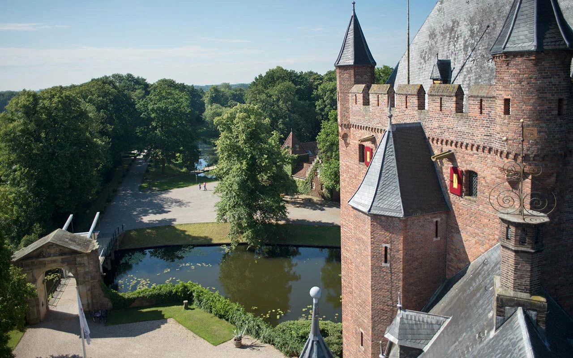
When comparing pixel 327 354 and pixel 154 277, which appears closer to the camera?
pixel 327 354

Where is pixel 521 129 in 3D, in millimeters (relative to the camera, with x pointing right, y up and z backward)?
(5558, 1158, -11438)

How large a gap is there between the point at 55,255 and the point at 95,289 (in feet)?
9.47

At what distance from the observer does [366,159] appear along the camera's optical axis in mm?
18422

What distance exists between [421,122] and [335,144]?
102 feet

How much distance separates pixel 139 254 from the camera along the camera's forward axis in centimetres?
3781

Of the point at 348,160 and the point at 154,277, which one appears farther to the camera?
the point at 154,277

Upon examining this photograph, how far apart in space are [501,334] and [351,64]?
11368 millimetres

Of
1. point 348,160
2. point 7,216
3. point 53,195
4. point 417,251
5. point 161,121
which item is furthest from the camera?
point 161,121

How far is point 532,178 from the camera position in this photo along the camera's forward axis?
454 inches

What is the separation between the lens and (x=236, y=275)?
34094 millimetres

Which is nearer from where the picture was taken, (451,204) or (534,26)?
(534,26)

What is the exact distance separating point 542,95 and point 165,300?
76.7ft

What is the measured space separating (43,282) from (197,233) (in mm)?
14883

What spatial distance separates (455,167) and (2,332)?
664 inches

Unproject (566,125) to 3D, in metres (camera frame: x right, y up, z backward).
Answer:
(6.56, 1.26, -11.37)

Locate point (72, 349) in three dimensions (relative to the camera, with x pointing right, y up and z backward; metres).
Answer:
(-10.31, -8.22, -23.31)

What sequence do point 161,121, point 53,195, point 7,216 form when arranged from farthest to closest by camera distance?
1. point 161,121
2. point 53,195
3. point 7,216

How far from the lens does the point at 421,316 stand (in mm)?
12703

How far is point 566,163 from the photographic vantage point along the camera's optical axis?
38.2ft

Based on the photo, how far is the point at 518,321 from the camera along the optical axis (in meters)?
10.2

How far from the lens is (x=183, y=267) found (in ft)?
114

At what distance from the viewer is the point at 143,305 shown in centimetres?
2820
